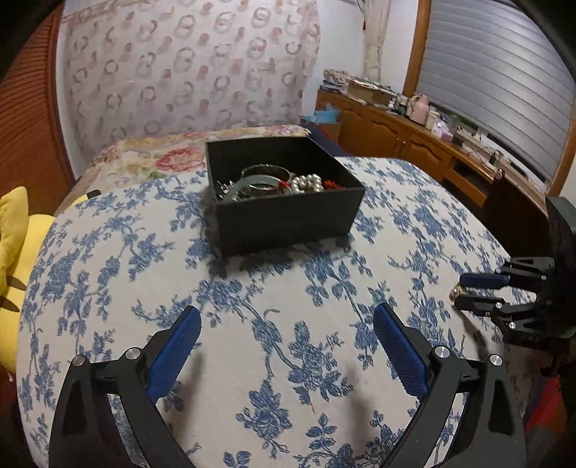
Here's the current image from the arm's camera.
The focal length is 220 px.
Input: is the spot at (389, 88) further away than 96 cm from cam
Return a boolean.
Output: True
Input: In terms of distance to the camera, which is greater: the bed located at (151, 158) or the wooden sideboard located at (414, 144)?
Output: wooden sideboard
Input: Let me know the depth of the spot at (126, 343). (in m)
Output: 0.12
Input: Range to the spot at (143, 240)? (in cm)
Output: 18
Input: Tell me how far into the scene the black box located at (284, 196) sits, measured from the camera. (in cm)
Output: 16
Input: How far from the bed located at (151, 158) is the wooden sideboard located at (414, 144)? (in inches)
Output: 61
